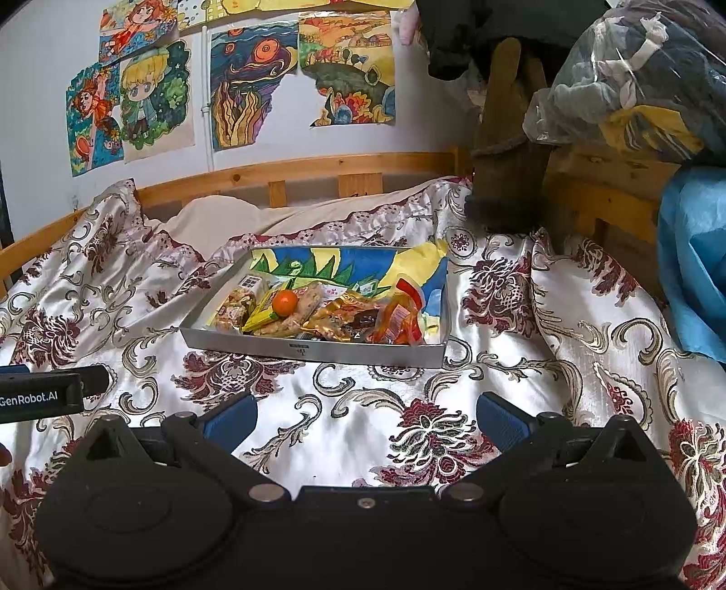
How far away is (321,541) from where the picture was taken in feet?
0.146

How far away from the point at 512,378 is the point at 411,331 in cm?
12.1

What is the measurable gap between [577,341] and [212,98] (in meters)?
1.025

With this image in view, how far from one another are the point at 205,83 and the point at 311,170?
437 millimetres

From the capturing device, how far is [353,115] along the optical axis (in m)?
0.838

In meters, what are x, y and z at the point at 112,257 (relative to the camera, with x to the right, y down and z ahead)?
(-0.590, -0.131, 0.616)

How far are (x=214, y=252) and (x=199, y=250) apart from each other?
3.8 centimetres

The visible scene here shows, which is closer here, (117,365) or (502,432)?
(502,432)

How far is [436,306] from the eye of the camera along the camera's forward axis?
0.462 m

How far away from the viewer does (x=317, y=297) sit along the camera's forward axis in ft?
1.488

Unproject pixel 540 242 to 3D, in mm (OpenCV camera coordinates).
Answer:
(267, -110, 469)

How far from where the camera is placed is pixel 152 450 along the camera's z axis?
73 mm

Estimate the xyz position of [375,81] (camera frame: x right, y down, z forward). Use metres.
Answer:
(0.022, -0.650, 0.793)

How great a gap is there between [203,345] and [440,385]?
31.7 centimetres

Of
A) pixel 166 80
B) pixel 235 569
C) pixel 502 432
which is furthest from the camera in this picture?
pixel 166 80

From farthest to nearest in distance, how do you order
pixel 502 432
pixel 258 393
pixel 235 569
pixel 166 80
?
pixel 166 80 > pixel 258 393 > pixel 502 432 > pixel 235 569

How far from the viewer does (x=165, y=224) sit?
0.755 metres

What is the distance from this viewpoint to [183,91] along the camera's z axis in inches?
28.50

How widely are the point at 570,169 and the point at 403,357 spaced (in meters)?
0.458

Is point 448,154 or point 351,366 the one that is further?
point 448,154

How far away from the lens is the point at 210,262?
2.166 ft

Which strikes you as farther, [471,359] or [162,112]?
[162,112]

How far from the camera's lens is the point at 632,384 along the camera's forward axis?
24.3cm
